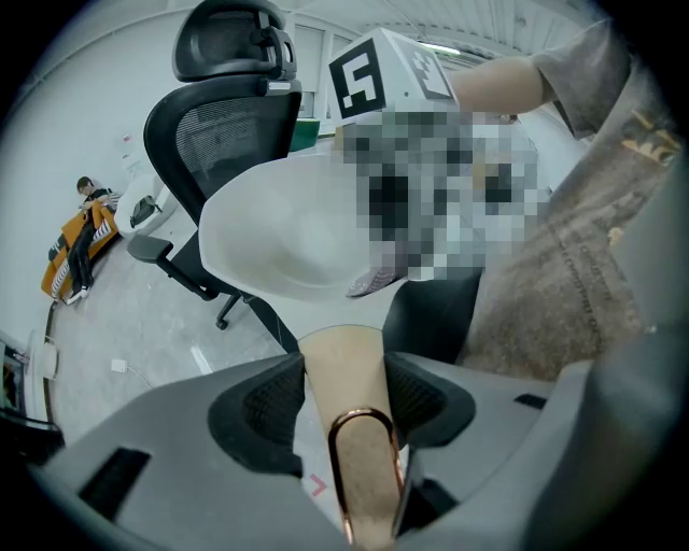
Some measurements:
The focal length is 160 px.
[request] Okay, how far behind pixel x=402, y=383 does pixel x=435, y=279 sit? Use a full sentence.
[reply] Relative to the camera, pixel x=435, y=279 is deeper than pixel x=402, y=383 by 17.5cm.
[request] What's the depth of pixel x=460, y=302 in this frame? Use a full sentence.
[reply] From the viewpoint of this photo, pixel x=460, y=302 is 23.9cm away.
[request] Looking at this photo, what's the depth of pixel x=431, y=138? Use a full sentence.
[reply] Pixel x=431, y=138 has a depth from the camera of 8.9cm.
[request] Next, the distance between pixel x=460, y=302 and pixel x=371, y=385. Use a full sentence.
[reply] Pixel x=460, y=302 and pixel x=371, y=385 sit about 23.6cm from each other.
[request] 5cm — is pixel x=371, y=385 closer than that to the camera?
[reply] No.
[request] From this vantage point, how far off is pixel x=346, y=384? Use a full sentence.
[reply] The distance between the lens and pixel x=346, y=384 is 8.9cm.
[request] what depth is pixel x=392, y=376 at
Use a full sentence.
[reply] The z-distance from the camera to pixel x=392, y=376 is 9.4cm.
